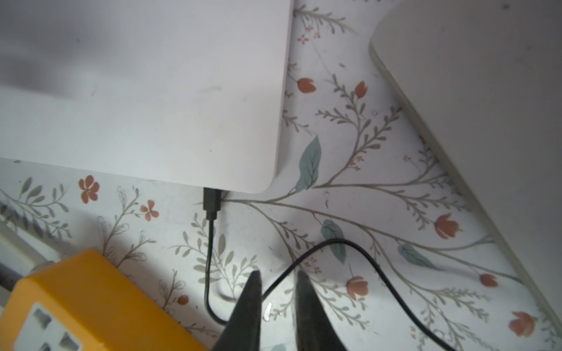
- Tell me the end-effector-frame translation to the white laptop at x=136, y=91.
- left by 76 mm; up by 77 mm; forward by 48 mm
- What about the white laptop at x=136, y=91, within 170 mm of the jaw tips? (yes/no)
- yes
